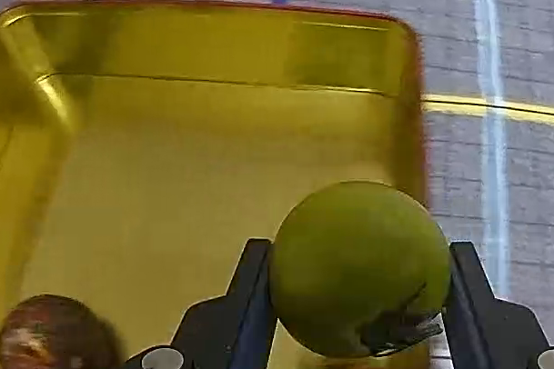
Operator: If the dark fruit located at <54, 345> and the green fruit located at <362, 259> were swept leftward together in the camera's view, which of the dark fruit located at <54, 345> or the green fruit located at <362, 259> would be at the back, liable to be bumped from behind?
Options: the dark fruit | the green fruit
Robot: the green fruit
Operator: Gust hitting the green fruit located at <362, 259> on its centre-facing side: would it move left or right in the photo?
Options: left | right
Robot: right
